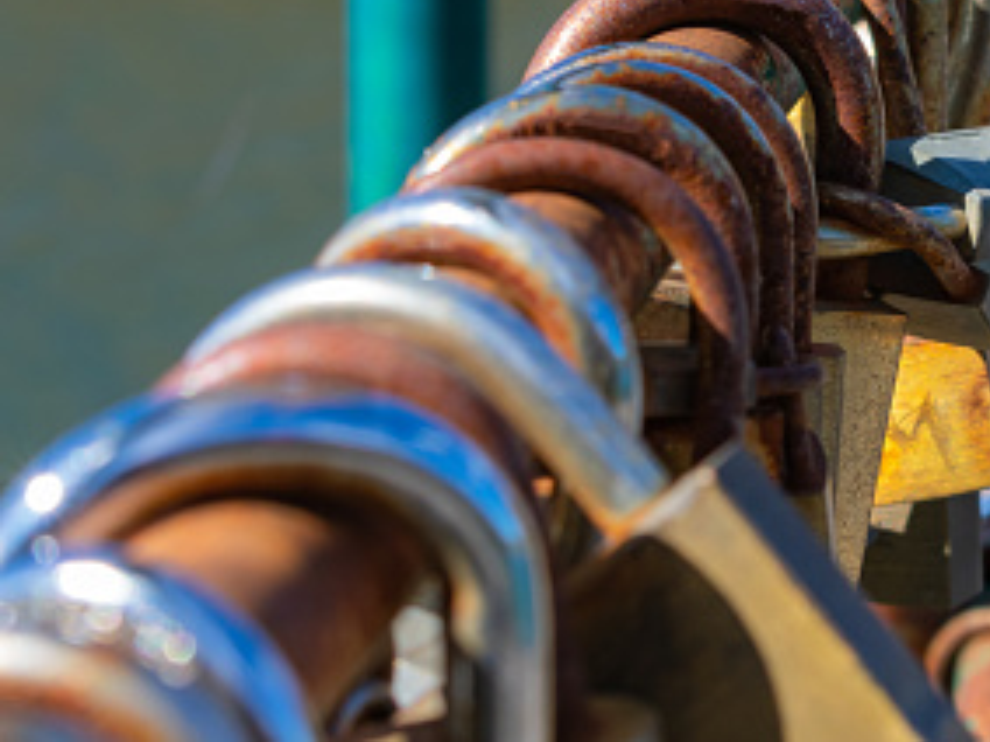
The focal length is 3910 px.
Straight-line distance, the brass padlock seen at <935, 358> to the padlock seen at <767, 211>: 10.2cm.
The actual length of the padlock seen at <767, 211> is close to 6.2cm.
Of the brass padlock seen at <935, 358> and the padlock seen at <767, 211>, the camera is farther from the brass padlock.
